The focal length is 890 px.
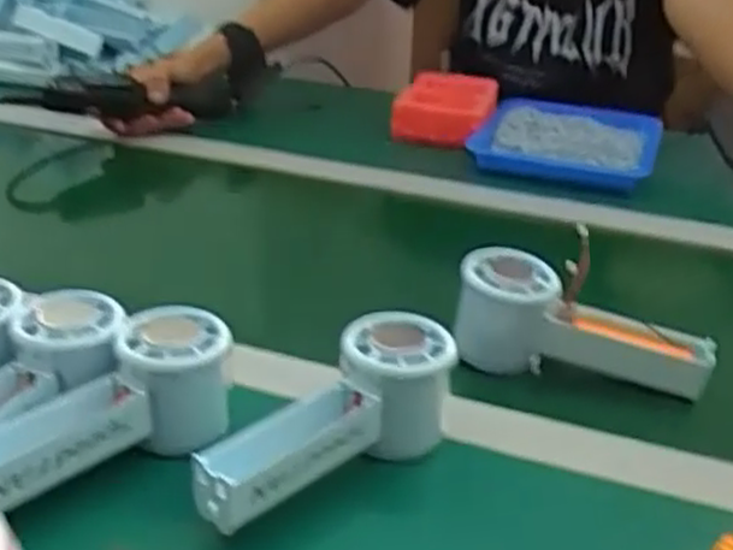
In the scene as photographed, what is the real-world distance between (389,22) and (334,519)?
923 mm

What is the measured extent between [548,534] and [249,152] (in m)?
0.57

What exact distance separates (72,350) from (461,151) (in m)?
0.56

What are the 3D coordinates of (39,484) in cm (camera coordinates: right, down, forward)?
(-15.1, 9.6, 40.6)

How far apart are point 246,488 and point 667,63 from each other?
3.345 ft

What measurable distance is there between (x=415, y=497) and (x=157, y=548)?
0.417ft

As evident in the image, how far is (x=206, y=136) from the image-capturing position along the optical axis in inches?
35.98

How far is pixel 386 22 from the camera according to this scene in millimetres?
1221

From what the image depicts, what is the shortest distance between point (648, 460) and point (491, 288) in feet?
0.43

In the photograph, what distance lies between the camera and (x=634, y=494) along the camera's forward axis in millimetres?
445

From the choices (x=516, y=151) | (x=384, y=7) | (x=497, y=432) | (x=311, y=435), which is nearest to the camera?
(x=311, y=435)

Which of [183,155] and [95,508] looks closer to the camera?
[95,508]

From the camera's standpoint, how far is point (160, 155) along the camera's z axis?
91.4cm

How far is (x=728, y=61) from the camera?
0.99m

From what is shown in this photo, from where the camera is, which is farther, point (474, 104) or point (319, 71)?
point (319, 71)

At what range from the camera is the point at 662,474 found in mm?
481

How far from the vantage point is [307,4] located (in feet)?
3.46

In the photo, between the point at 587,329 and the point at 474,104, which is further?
the point at 474,104

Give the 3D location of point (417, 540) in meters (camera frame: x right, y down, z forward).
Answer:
(0.023, 0.124, 0.412)

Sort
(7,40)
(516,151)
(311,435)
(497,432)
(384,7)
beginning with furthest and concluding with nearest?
(384,7) > (7,40) > (516,151) > (497,432) > (311,435)

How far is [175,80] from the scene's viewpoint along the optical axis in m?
0.92

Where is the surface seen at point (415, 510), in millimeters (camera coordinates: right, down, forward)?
(24, 115, 433)

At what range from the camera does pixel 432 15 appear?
1.33 m
